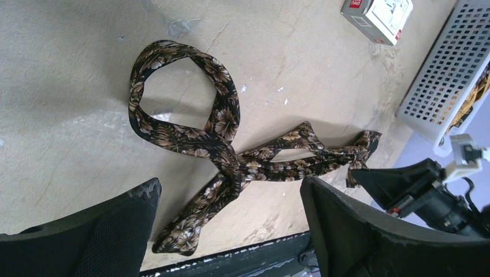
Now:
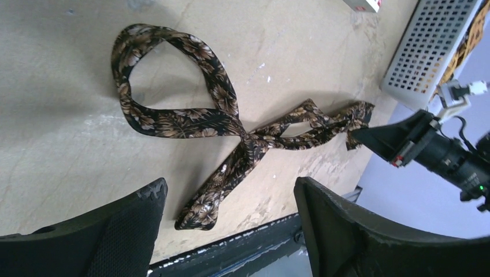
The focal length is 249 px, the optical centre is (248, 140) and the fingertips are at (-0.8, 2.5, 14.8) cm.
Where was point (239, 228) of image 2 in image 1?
[245, 241]
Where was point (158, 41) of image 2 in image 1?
[183, 55]
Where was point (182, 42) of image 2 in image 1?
[205, 63]
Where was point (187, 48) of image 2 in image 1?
[208, 69]
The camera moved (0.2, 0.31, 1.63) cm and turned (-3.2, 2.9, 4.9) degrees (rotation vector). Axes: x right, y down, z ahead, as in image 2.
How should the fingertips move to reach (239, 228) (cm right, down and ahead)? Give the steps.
In image 1: (245, 241)
Lens distortion: small
Without the rotation = (245, 241) rotated by (3.2, -2.9, -4.9) degrees = (240, 226)
Parallax in y = 226 - 228 = -2 px, too small to triangulate
Depth ≈ 37.7 cm
Right of the camera = (x - centre x) × depth / focal length = (239 - 248) × 37.7 / 249 = -1.4 cm
Down from the camera = (y - centre y) × depth / focal length = (228 - 140) × 37.7 / 249 = 13.3 cm
Offset = (right, down, depth) - fingertips = (-1.4, 13.3, 37.7) - (-0.8, 2.5, 14.8) = (-0.6, 10.8, 22.9) cm
Would closing now pinch that exact spot? no
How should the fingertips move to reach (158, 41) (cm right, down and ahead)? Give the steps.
In image 1: (183, 55)
Lens distortion: too large to triangulate
Depth ≈ 15.4 cm
Right of the camera = (x - centre x) × depth / focal length = (158 - 248) × 15.4 / 249 = -5.6 cm
Down from the camera = (y - centre y) × depth / focal length = (41 - 140) × 15.4 / 249 = -6.1 cm
Offset = (right, down, depth) - fingertips = (-5.6, -6.1, 15.4) - (-0.8, 2.5, 14.8) = (-4.8, -8.6, 0.6) cm
Would closing now pinch that exact spot? no
